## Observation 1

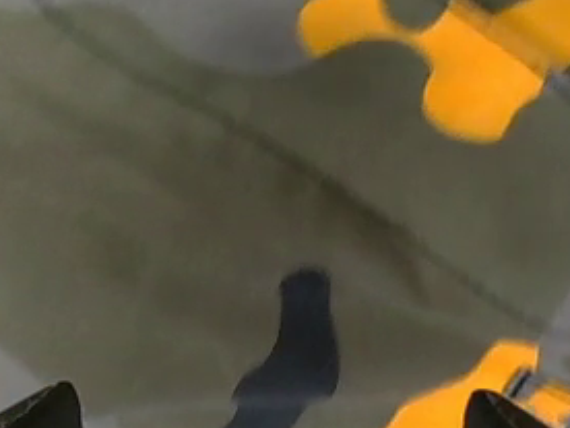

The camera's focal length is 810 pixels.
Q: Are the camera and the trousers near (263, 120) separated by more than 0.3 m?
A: no
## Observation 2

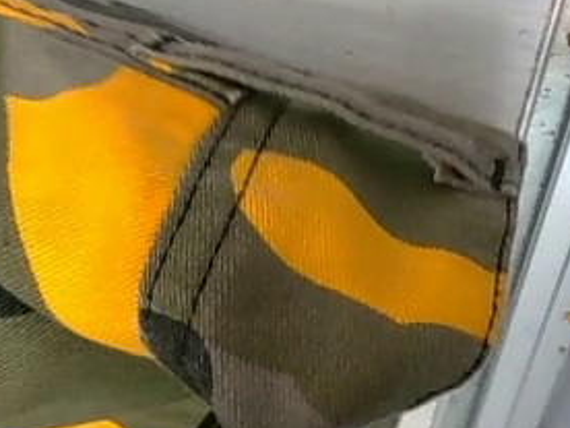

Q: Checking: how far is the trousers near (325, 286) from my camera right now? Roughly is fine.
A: about 0.13 m
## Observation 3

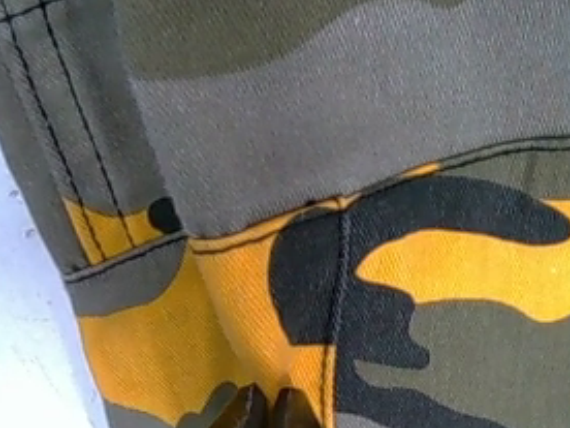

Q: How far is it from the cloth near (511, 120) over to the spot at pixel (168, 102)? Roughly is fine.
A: about 0.06 m
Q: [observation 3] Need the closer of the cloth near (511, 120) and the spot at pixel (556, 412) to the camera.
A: the cloth near (511, 120)
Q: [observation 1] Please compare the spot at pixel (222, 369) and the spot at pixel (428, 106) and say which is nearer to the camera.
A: the spot at pixel (428, 106)
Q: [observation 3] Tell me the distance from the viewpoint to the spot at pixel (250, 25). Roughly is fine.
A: about 0.14 m
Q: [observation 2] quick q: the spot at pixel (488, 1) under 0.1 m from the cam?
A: no
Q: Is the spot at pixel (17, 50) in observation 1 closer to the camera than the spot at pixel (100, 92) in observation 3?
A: no
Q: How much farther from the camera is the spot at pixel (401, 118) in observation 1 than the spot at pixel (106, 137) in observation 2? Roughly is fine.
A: 0.03 m
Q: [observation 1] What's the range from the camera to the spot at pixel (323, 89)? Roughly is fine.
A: about 0.17 m
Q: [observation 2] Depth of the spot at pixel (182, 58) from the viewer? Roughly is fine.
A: about 0.16 m
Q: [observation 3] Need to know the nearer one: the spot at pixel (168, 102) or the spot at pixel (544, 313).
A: the spot at pixel (168, 102)
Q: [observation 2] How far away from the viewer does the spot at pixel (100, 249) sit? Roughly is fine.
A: about 0.14 m
